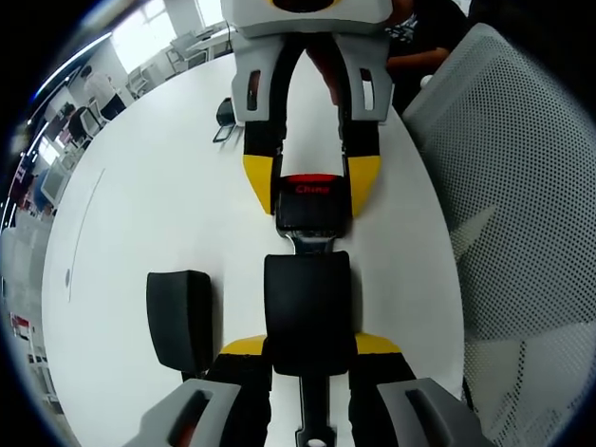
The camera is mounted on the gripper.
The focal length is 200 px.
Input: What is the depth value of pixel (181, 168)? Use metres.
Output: About 0.20 metres.
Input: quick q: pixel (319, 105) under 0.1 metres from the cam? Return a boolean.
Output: False
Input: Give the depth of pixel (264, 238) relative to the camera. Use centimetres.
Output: About 15 centimetres.
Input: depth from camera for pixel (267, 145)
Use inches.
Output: About 5 inches.
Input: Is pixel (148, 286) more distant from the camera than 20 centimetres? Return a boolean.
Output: False
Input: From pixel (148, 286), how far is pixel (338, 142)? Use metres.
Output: About 0.21 metres.
